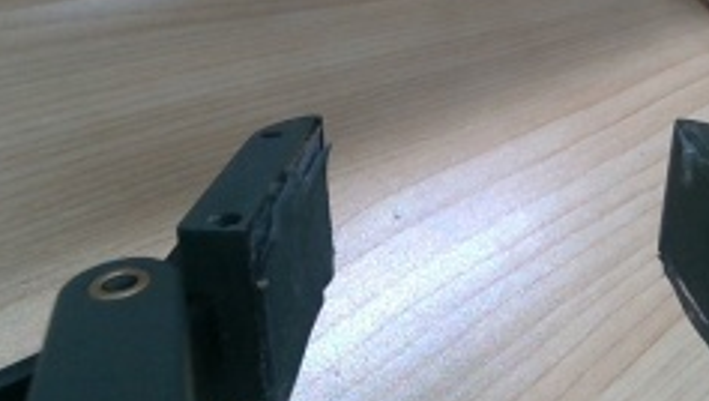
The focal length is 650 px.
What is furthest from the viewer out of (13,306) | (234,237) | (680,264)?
(13,306)

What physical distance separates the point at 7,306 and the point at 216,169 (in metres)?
0.057

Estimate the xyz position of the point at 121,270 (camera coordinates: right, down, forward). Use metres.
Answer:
(-0.026, 0.008, 0.080)

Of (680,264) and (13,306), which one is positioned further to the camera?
(13,306)

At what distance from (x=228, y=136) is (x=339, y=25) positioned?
6.1cm

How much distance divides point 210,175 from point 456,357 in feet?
0.263

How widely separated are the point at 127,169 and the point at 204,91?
0.034m

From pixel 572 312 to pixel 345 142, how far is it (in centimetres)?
8.2

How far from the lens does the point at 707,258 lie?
0.298ft

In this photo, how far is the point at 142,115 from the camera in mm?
188

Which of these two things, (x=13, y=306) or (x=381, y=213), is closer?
(x=13, y=306)

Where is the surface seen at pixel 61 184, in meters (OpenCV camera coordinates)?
(-0.071, -0.004, 0.172)

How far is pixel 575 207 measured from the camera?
19.4 cm

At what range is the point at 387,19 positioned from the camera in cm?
23.0

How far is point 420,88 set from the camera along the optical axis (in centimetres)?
21.2

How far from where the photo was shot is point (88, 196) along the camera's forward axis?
17.1 centimetres

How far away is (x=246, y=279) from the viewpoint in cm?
7.9

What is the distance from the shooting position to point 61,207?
169mm

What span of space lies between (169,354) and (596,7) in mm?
245

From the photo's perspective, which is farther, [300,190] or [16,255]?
[16,255]

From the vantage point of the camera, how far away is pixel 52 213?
167mm

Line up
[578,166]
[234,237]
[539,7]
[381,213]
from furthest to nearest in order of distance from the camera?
[539,7] > [578,166] > [381,213] > [234,237]

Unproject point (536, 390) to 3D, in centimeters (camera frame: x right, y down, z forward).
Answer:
(4.6, 4.8, 15.9)
